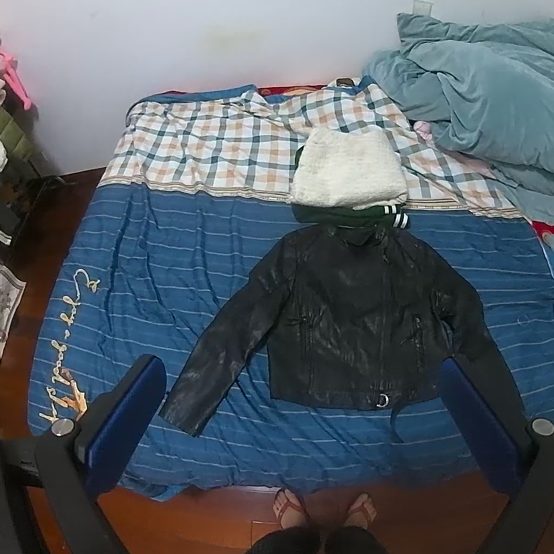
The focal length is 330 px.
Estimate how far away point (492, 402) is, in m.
0.083
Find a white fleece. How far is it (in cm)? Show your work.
Position in the image: (357, 171)
Edges: (297, 168), (402, 168)
Span in the image = 402 − 297 = 105 px
True span ≈ 28.6 cm
Depth = focal length × true span / span in the image = 330 × 28.6 / 105 = 89.9 cm
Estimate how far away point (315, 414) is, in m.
0.611
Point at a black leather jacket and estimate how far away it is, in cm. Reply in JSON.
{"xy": [359, 312], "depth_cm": 73.9}
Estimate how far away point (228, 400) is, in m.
0.635
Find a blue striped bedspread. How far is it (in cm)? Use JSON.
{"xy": [153, 264], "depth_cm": 83.8}
